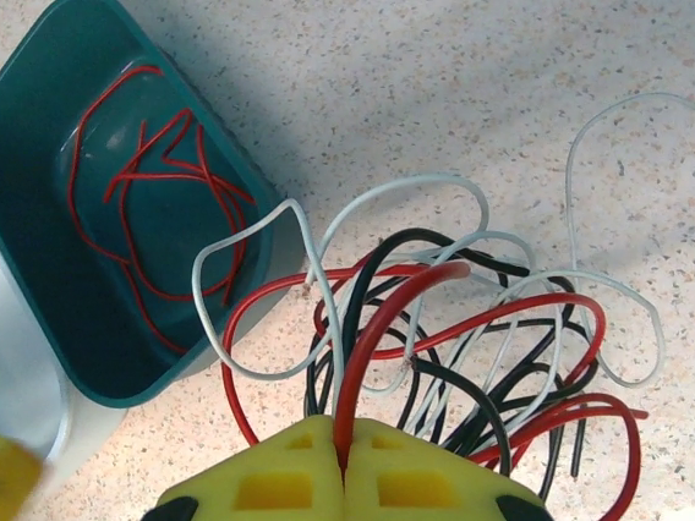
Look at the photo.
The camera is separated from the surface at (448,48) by 0.27m.
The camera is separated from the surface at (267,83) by 0.32m.
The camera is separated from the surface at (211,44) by 0.33m.
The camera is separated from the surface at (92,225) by 0.36m.
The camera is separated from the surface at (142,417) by 0.33m.
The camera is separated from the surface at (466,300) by 0.26m.
